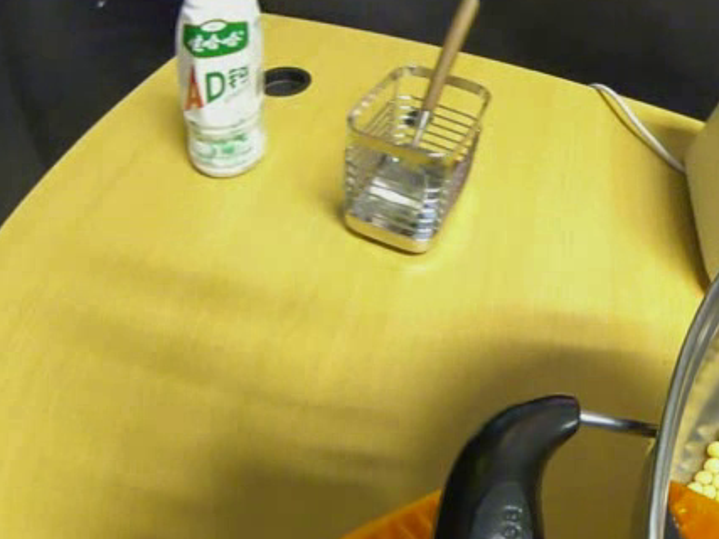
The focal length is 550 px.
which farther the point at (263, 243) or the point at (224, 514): the point at (263, 243)
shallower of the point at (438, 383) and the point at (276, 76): the point at (438, 383)
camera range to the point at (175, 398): 306 millimeters
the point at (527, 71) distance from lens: 579 millimeters
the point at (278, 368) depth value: 326 millimeters
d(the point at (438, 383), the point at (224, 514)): 159 millimeters
